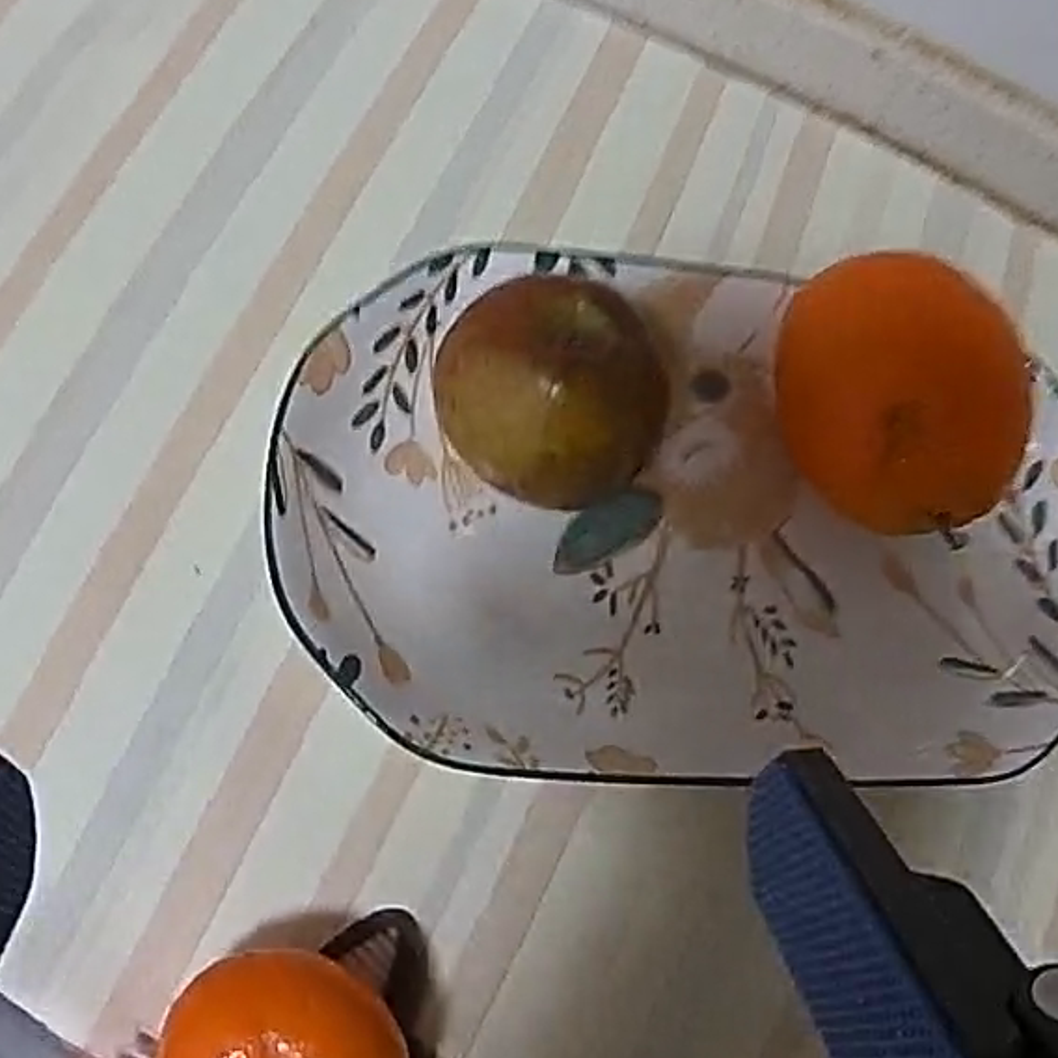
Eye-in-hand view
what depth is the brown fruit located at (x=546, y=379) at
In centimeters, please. 29.1cm.
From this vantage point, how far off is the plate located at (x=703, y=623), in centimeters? 32.8cm.
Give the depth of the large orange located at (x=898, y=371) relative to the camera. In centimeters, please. 28.4cm.
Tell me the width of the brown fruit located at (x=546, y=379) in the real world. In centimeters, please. 6.2cm.
